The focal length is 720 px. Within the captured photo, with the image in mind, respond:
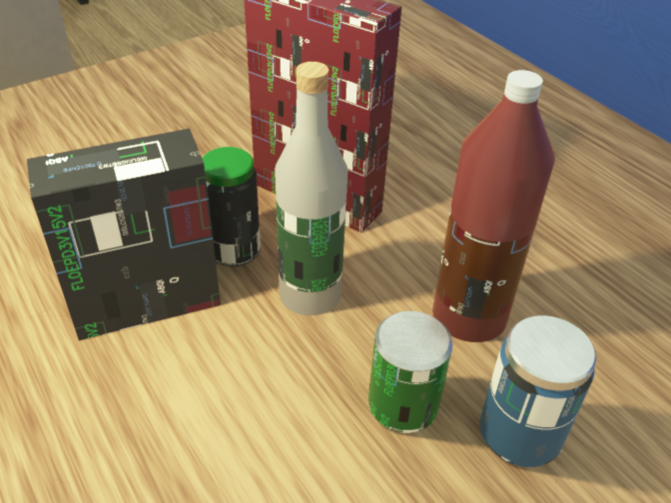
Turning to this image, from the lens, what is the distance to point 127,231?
73.0 cm

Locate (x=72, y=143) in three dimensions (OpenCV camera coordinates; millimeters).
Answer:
(-406, -167, 1091)

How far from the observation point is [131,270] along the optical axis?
2.517 feet

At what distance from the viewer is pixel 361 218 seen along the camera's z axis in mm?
939

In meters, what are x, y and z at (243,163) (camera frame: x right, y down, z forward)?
(-0.107, -0.102, 0.824)

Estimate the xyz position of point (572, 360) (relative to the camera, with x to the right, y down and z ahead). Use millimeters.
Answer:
(206, 95, 634)

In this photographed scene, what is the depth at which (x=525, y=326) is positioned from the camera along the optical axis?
66.1 centimetres

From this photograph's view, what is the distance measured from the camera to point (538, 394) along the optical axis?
0.630 m

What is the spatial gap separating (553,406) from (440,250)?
33.5cm

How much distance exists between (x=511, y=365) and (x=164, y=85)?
830 mm

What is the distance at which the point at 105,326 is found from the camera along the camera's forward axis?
31.78 inches

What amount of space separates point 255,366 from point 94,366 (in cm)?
17.8

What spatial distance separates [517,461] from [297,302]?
29.5 centimetres

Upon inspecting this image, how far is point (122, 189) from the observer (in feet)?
2.279

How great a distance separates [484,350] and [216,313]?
1.026 ft

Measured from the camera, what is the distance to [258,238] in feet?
2.938

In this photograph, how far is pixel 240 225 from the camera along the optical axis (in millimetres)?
853

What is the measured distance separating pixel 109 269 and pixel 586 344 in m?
0.480
